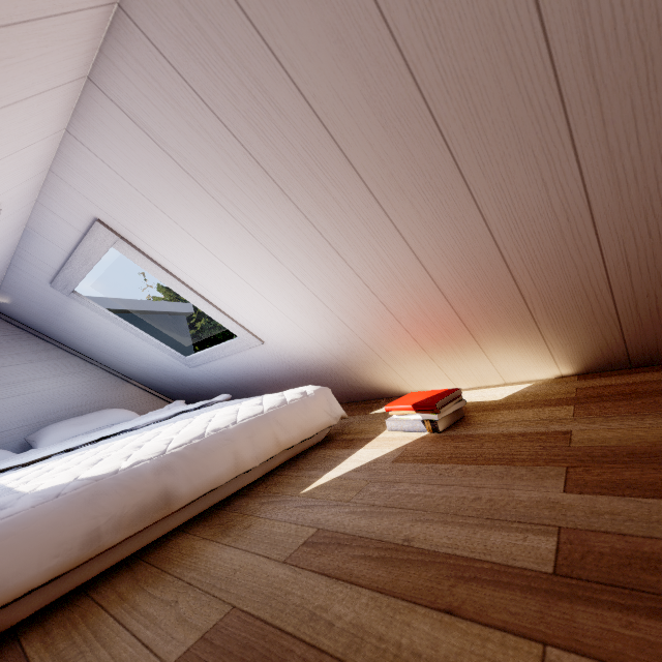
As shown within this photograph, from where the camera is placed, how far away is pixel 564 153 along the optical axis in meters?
0.79

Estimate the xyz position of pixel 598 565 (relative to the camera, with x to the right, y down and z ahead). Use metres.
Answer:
(0.38, 0.33, 0.47)

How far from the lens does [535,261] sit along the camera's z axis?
3.43 ft

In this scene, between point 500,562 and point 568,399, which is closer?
point 500,562

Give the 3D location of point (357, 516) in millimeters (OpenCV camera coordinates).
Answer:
(61, 430, 767)

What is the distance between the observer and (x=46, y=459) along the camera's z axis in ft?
4.55

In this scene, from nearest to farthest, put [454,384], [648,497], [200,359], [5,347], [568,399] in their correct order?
[648,497], [568,399], [454,384], [200,359], [5,347]

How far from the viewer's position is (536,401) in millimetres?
1244

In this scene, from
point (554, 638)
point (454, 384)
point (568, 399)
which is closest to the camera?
point (554, 638)

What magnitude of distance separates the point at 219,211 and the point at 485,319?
42.5 inches

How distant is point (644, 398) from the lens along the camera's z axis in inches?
39.6

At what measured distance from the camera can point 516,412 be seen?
1188 millimetres

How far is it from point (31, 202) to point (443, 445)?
1.82 metres

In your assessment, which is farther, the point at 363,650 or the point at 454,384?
the point at 454,384

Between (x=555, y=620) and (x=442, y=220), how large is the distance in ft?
3.00

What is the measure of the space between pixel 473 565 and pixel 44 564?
861 millimetres

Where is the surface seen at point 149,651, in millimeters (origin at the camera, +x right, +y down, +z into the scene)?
(-289, 511, 528)

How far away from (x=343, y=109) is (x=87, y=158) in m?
0.91

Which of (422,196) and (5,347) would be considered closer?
(422,196)

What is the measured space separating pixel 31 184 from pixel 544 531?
5.90ft

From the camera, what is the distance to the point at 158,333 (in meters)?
3.19

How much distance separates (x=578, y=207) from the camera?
0.88 meters

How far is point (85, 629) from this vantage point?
2.04 feet
